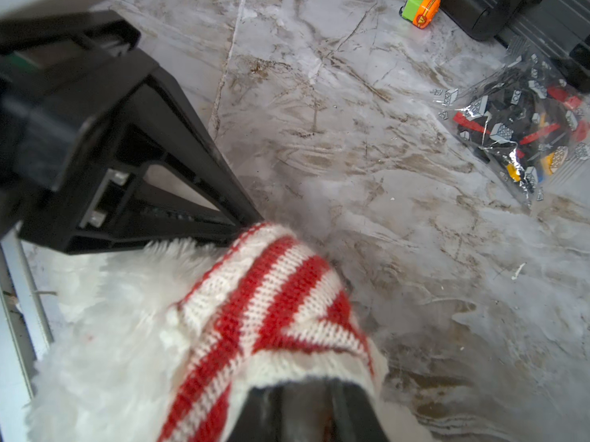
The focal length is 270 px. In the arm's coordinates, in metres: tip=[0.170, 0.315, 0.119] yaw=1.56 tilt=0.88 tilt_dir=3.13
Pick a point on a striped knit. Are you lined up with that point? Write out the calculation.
Striped knit: at (266, 315)
Where the gripper would land if lowered straight down: (303, 363)
Offset right in the picture: about -0.012 m
Offset up in the picture: about 0.014 m
Picture right, in the arm's axes = (cos(yaw), sin(yaw)) = (cos(1.56), sin(1.56)) = (0.011, 1.000)
Picture up, in the arm's axes = (-sin(yaw), cos(yaw)) = (-1.000, 0.011)
Move = offset right * picture right + offset up * picture up = -0.012 * (0.011, 1.000) + 0.014 * (-1.000, 0.011) = (-0.014, -0.012) m
Target = tip + move = (0.170, 0.315) + (-0.014, -0.012) = (0.156, 0.303) m
Distance to move = sqrt((-0.014)^2 + (-0.012)^2) = 0.018 m
Lined up (within 0.02 m)? 0.018 < 0.02, so yes
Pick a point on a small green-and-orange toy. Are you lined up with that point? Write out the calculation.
Small green-and-orange toy: at (422, 4)
Where the gripper would land if lowered straight down: (303, 363)
Offset right in the picture: about 0.129 m
Offset up in the picture: about 0.311 m
Picture right, in the arm's axes = (cos(yaw), sin(yaw)) = (cos(1.56), sin(1.56)) = (0.011, 1.000)
Picture up, in the arm's axes = (-sin(yaw), cos(yaw)) = (-1.000, 0.011)
Move = offset right * picture right + offset up * picture up = 0.129 * (0.011, 1.000) + 0.311 * (-1.000, 0.011) = (-0.310, 0.132) m
Target = tip + move = (0.170, 0.315) + (-0.310, 0.132) = (-0.140, 0.447) m
Distance to move = sqrt((-0.310)^2 + 0.132^2) = 0.337 m
Lined up (within 0.02 m)? 0.337 >= 0.02, so no
